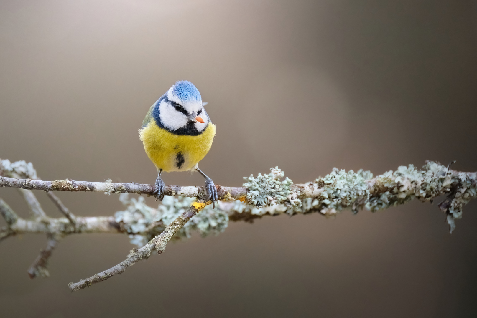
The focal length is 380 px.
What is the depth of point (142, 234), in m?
0.264
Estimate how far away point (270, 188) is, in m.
0.226
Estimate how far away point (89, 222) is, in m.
0.273
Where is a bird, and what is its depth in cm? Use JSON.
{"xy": [178, 135], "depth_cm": 24.2}
